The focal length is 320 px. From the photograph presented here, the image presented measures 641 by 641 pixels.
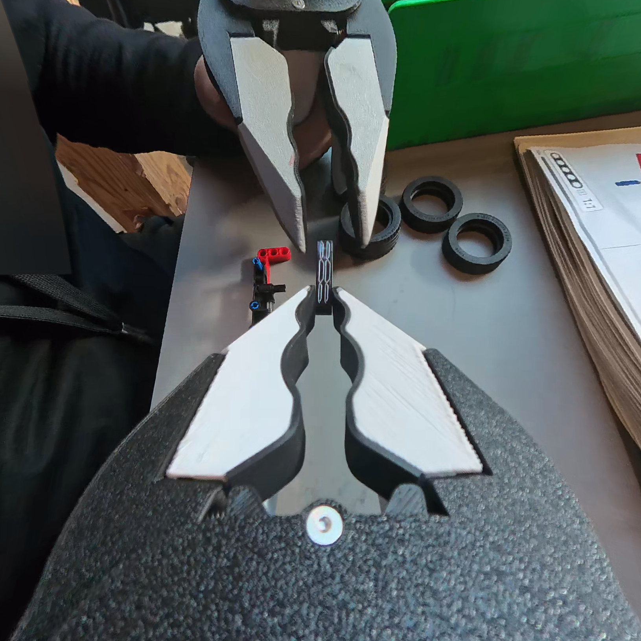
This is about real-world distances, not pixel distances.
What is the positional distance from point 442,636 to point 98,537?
0.055m

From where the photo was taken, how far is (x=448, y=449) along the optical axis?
0.222ft

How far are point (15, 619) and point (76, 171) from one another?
88.3 cm

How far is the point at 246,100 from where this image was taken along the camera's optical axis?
0.478 ft

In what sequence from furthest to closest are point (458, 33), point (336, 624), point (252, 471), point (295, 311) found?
point (458, 33), point (295, 311), point (252, 471), point (336, 624)

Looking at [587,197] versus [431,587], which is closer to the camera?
[431,587]

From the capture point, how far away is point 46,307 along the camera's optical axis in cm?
19.7

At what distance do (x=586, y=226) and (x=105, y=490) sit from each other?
261 mm

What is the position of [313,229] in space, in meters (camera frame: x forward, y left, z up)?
(0.243, 0.005, 0.071)

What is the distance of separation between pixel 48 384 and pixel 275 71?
0.717 feet

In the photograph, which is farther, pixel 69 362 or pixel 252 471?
pixel 69 362

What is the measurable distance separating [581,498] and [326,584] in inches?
7.70

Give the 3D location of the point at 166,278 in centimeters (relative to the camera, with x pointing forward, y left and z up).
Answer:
(33.5, 16.1, 4.5)

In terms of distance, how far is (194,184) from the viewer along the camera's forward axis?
0.268 metres

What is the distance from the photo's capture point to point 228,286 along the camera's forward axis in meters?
0.232

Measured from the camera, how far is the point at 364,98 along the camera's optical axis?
0.507 feet

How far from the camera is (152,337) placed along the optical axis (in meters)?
0.261

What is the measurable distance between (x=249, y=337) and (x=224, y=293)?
5.45 inches

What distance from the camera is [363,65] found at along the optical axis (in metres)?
0.156

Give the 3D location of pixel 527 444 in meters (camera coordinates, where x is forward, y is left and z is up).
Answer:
(0.068, -0.045, -0.027)

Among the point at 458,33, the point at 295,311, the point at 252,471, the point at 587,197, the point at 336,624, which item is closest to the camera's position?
the point at 336,624

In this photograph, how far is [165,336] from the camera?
8.76 inches

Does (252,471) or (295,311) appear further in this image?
(295,311)
